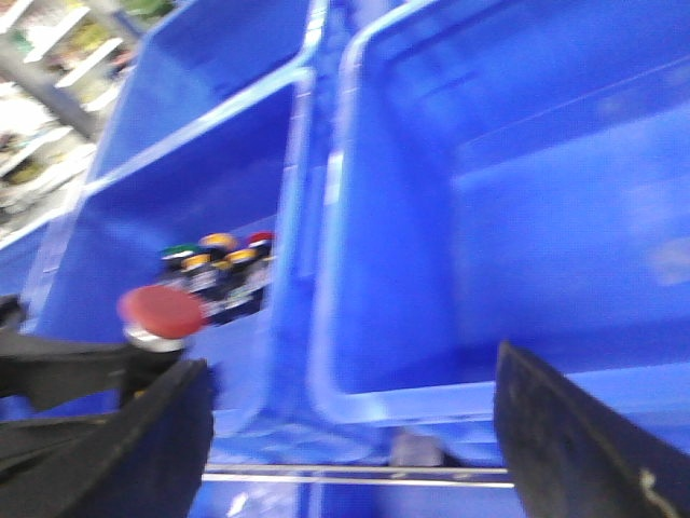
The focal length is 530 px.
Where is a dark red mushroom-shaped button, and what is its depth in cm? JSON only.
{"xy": [166, 312], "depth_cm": 24.3}
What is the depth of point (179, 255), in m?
0.733
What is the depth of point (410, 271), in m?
0.409
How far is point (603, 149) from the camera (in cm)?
44.2
